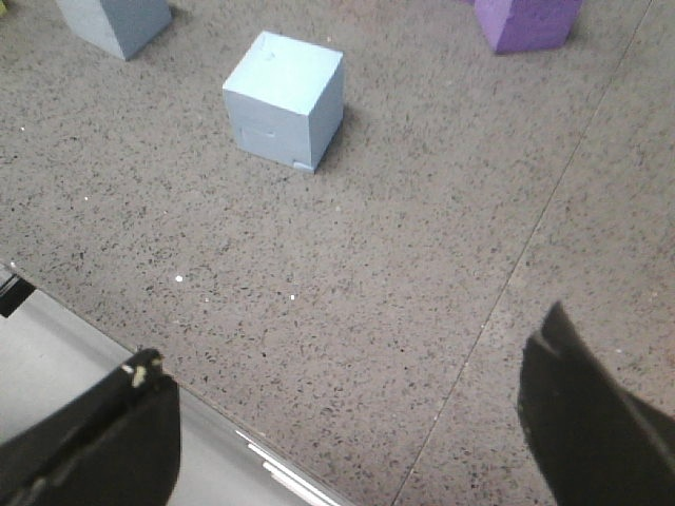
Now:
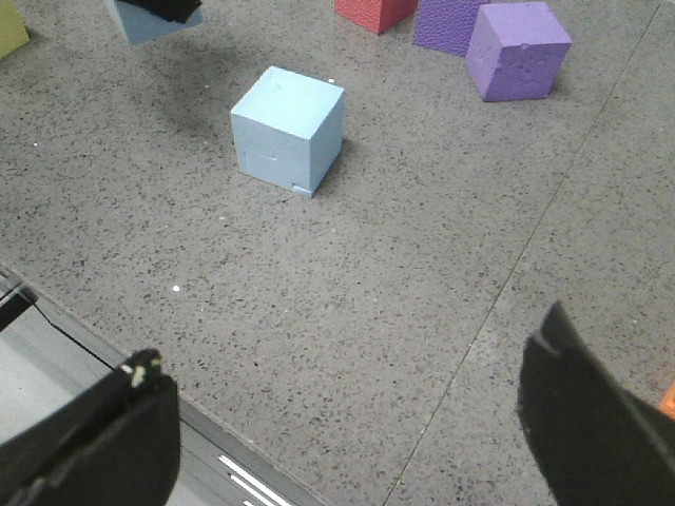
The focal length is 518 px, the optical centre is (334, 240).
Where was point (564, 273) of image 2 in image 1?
[581, 245]
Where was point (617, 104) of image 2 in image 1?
[639, 50]
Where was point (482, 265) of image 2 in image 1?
[495, 239]
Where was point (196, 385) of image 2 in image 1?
[205, 379]
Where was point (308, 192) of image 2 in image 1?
[310, 168]
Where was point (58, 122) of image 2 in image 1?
[44, 103]
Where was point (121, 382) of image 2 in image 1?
on the gripper
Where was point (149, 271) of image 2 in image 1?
[150, 261]
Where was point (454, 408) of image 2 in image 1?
[467, 393]
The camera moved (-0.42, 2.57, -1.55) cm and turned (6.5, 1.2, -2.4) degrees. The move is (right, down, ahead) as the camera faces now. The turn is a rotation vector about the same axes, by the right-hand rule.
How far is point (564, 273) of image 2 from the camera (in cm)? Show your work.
Same point in image 1: (581, 245)
Lens distortion: small
Without the rotation = (581, 245) rotated by (-6.5, -1.2, 2.4) degrees = (568, 314)
Parallax in y = 314 - 273 = 41 px
Pixels from centre = 314 - 240 = 74 px
Depth = (focal length * move down - pixels from centre * move ahead) / parallax = (518 * 2.57 - 74 * (-1.55)) / 41 = (1331.26 - (-114.7)) / 41 = 1445.96 / 41 = 35.3 cm
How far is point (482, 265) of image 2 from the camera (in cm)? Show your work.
Same point in image 1: (495, 239)
Lens distortion: small
Without the rotation = (495, 239) rotated by (-6.5, -1.2, 2.4) degrees = (483, 304)
Parallax in y = 304 - 265 = 39 px
Pixels from centre = 304 - 240 = 64 px
Depth = (focal length * move down - pixels from centre * move ahead) / parallax = (518 * 2.57 - 64 * (-1.55)) / 39 = (1331.26 - (-99.2)) / 39 = 1430.46 / 39 = 36.7 cm
